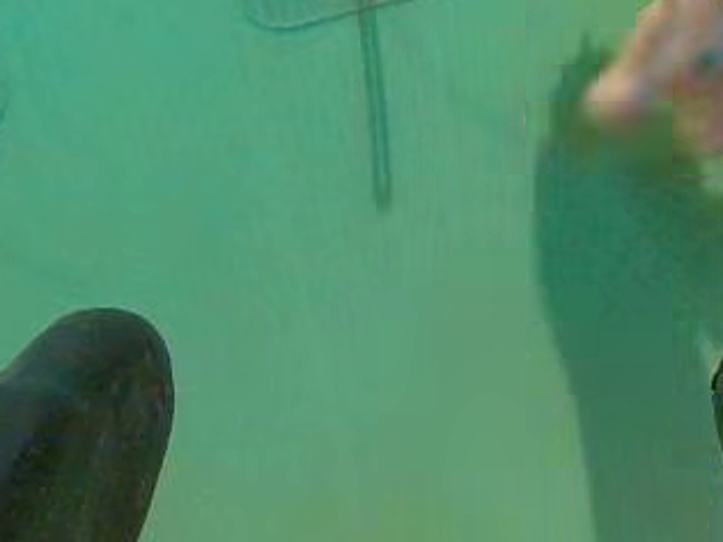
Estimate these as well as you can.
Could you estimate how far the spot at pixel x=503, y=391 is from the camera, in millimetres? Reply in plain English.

The spot at pixel x=503, y=391 lies at roughly 260 millimetres from the camera.

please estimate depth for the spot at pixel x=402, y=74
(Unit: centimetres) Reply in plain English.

Seen from the camera, the spot at pixel x=402, y=74 lies at a depth of 22 centimetres.

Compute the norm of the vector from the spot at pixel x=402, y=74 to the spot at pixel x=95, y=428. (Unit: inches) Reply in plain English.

Going straight from the spot at pixel x=402, y=74 to the spot at pixel x=95, y=428 covers 6 inches.

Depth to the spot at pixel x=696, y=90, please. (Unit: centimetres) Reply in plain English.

The z-distance from the camera to the spot at pixel x=696, y=90 is 23 centimetres.

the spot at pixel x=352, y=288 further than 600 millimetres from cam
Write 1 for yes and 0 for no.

0

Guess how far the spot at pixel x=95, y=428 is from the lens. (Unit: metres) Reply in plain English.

The z-distance from the camera to the spot at pixel x=95, y=428 is 0.08 metres.

